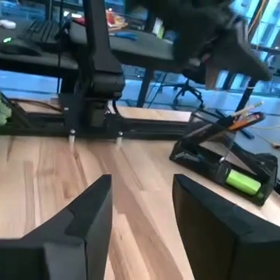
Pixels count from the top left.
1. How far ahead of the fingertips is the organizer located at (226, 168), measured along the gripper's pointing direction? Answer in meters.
approximately 0.344 m
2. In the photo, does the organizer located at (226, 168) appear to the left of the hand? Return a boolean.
false
